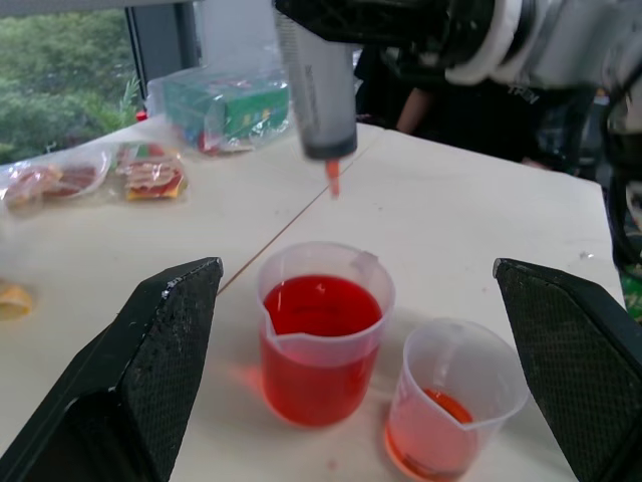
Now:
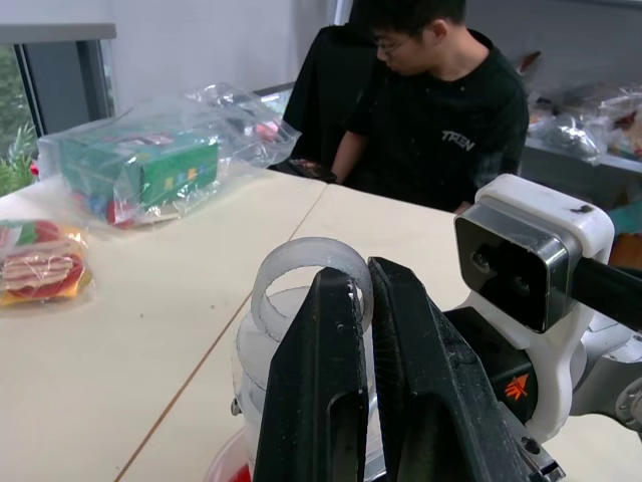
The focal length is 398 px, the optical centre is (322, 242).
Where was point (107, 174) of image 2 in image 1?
[200, 109]
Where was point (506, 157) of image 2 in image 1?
[572, 111]
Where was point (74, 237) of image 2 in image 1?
[175, 155]
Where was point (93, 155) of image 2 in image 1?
[189, 93]
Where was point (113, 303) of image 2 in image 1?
[203, 204]
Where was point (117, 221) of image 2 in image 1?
[206, 148]
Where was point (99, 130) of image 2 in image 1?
[193, 74]
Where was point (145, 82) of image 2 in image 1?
[229, 40]
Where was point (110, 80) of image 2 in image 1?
[200, 38]
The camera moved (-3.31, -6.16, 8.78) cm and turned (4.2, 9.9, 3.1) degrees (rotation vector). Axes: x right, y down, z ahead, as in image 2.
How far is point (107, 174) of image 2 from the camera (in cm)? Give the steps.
In image 1: (200, 109)
Lens distortion: small
Corrected for the turn = (200, 109) rotated by (-4.2, -9.9, -3.1) degrees = (117, 141)
Parallax in y = 141 - 174 = -33 px
Pixels from centre = 141 - 242 = -101 px
Depth = (focal length * move down - pixels from centre * move ahead) / parallax = (398 * (-6.16) - (-101) * 8.78) / (-33) = (-2451.68 - (-886.78)) / (-33) = -1564.9 / (-33) = 47.4 cm
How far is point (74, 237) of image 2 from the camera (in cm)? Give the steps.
In image 1: (175, 155)
Lens distortion: small
Corrected for the turn = (175, 155) rotated by (-4.2, -9.9, -3.1) degrees = (89, 190)
Parallax in y = 190 - 237 = -47 px
Pixels from centre = 190 - 242 = -52 px
Depth = (focal length * move down - pixels from centre * move ahead) / parallax = (398 * (-6.16) - (-52) * 8.78) / (-47) = (-2451.68 - (-456.56)) / (-47) = -1995.12 / (-47) = 42.4 cm
